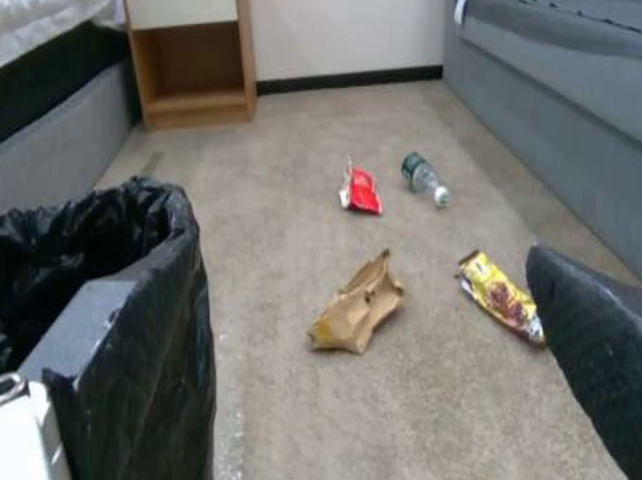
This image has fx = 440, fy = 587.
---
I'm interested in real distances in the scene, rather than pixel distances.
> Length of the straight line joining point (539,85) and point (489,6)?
Approximately 1.2 ft
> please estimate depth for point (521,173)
Approximately 3.8 ft
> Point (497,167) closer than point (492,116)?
Yes
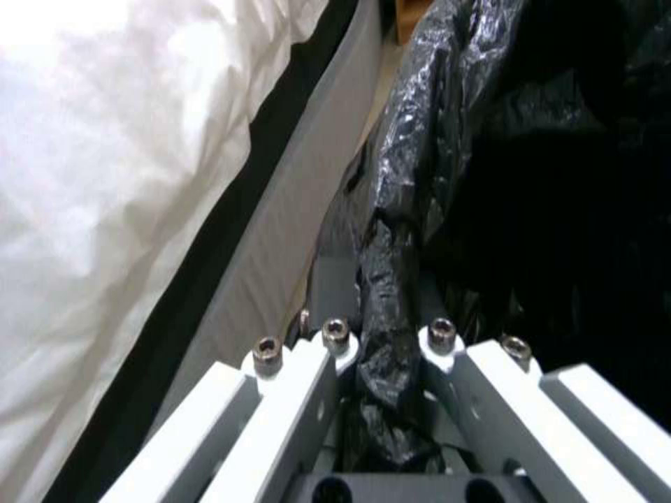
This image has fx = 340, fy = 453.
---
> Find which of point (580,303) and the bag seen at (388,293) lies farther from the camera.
Point (580,303)
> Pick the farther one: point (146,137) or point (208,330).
Point (208,330)
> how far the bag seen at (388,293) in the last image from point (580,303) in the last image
Approximately 0.6 ft
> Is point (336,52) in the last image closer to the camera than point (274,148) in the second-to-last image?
Yes
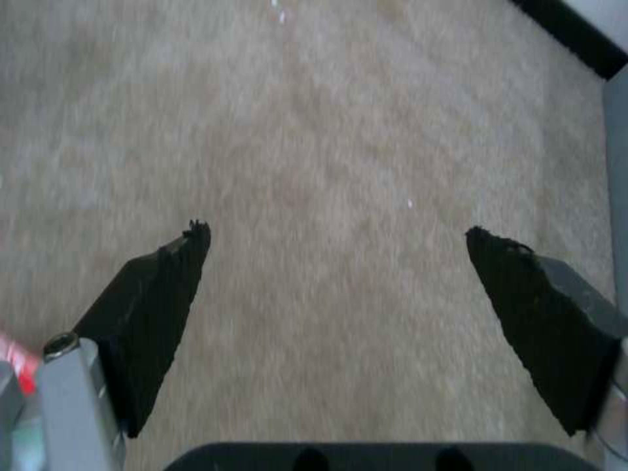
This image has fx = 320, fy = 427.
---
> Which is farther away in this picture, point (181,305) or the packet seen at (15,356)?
The packet seen at (15,356)
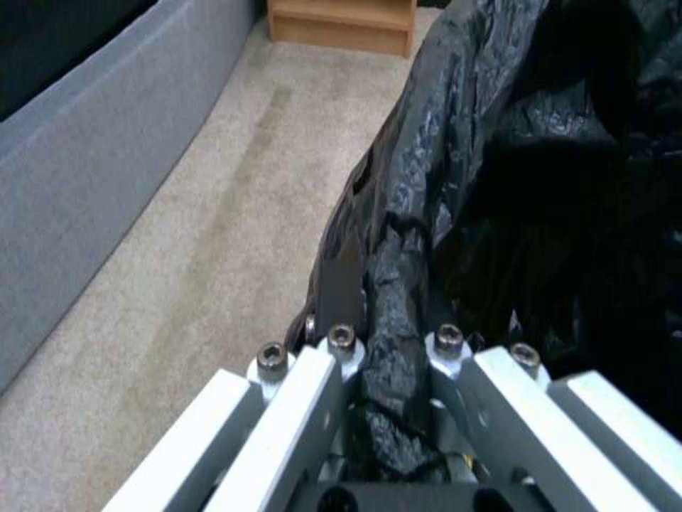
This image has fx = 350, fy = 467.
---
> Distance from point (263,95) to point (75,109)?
Approximately 1.4 ft
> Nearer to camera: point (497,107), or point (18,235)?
Point (497,107)
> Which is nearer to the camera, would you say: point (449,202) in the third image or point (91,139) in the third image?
Point (91,139) in the third image
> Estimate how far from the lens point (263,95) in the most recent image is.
Approximately 2.7 ft
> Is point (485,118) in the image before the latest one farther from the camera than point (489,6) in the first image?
No
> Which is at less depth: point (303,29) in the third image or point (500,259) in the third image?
Point (500,259) in the third image
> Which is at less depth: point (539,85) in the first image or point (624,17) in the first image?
Point (624,17) in the first image
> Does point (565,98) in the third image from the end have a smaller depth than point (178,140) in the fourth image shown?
Yes
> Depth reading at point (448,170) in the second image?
Approximately 0.4 ft
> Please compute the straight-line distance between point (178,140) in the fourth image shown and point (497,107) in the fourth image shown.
Approximately 2.2 ft
